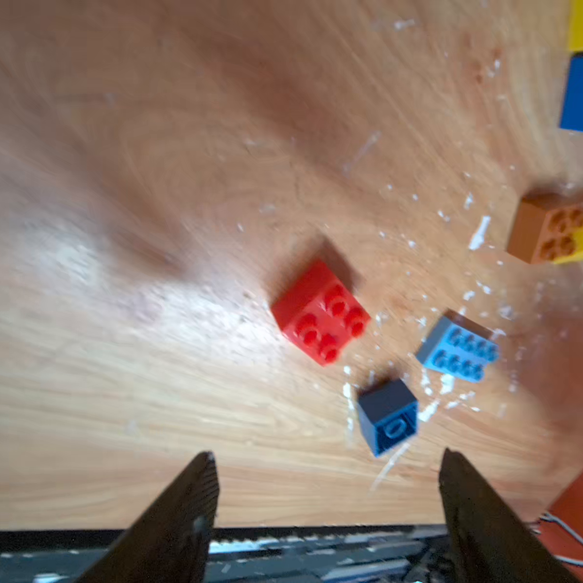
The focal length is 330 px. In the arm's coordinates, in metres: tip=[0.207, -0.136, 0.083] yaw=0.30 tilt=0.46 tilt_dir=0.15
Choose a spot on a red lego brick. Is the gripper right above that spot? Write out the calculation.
Red lego brick: pixel (318, 312)
Spot straight below the gripper: (258, 326)
Gap right in the image ≈ 0.021 m
Gap up in the image ≈ 0.013 m
Image right, in the arm's axes = (cos(yaw), sin(yaw)) = (cos(0.30), sin(0.30)) = (0.955, 0.296)
Image up, in the arm's axes = (-sin(yaw), cos(yaw)) = (-0.296, 0.955)
Move = gap right × image right + gap up × image up = 0.021 × (0.955, 0.296) + 0.013 × (-0.296, 0.955) = (0.016, 0.019) m
Target = tip + move = (0.207, -0.136) + (0.016, 0.019) = (0.223, -0.117) m
Distance to move = √(0.016² + 0.019²) = 0.025 m
Lined up (within 0.02 m)? 0.025 ≥ 0.02, so no
